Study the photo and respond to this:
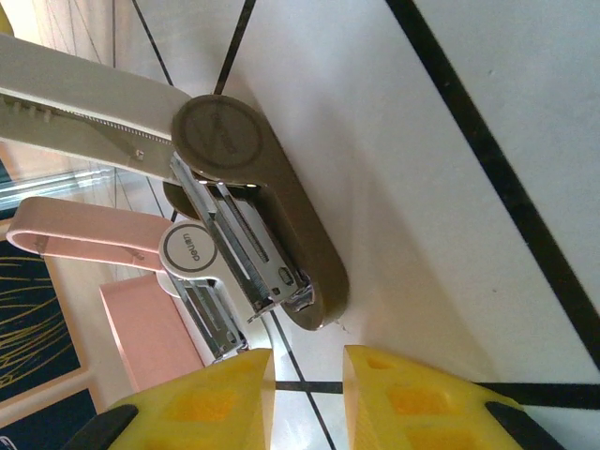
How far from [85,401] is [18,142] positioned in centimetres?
81.8

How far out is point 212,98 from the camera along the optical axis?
97 millimetres

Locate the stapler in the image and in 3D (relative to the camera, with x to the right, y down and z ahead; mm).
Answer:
(190,253), at (-43, 10, 147)

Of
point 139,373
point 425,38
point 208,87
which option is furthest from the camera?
point 139,373

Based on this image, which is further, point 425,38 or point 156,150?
point 156,150

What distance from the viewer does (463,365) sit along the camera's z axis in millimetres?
70

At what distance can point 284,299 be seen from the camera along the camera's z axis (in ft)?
0.300

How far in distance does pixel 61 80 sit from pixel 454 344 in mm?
102

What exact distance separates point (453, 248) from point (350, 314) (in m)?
0.039

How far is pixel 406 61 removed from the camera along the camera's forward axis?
61 mm

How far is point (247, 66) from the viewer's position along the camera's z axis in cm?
10.0

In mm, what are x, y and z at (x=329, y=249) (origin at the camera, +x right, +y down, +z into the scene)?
(7, 5, 91)

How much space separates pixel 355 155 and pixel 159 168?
0.193 feet

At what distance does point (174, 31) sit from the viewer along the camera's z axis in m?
0.134

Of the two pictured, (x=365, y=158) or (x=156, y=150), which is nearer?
(x=365, y=158)

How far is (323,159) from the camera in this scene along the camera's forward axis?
0.086m

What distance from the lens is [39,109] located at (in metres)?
0.095

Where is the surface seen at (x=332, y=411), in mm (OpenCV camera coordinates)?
(11, 60, 121)
